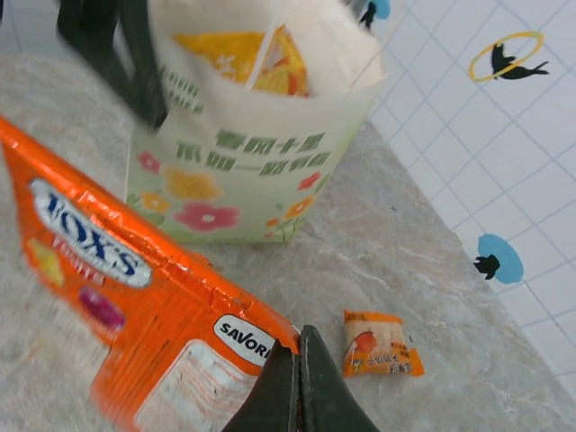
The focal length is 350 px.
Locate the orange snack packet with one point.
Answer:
(135, 297)

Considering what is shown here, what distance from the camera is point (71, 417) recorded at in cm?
29.3

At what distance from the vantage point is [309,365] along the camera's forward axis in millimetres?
70

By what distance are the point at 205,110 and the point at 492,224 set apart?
53.4cm

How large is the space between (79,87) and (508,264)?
2.357 ft

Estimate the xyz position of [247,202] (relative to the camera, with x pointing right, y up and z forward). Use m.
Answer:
(-0.042, 0.014, 0.334)

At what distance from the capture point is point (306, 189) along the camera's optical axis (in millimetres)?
358

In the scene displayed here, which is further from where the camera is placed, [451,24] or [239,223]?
[451,24]

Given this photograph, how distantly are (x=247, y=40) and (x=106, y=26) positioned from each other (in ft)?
0.557

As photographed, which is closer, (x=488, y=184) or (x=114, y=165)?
(x=114, y=165)

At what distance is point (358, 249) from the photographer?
0.519 m

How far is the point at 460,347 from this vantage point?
480mm

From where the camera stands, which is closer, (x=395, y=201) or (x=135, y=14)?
(x=135, y=14)

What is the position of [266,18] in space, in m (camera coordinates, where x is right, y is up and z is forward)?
(-0.025, 0.203, 0.358)

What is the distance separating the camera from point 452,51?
59.2cm

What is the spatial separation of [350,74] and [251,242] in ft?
0.735

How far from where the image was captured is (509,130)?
53.7 centimetres

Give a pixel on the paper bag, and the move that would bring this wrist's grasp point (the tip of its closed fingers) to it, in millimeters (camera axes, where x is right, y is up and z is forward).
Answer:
(252,171), offset (-34, 72, 194)

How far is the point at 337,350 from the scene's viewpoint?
415 mm
